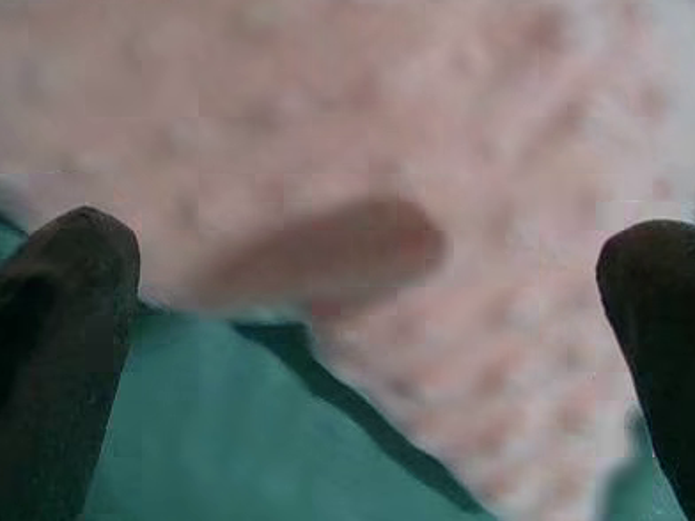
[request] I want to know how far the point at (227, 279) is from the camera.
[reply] ~14.9 centimetres.
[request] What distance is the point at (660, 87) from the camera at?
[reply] ~15.3 centimetres.
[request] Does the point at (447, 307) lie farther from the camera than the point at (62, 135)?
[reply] Yes.
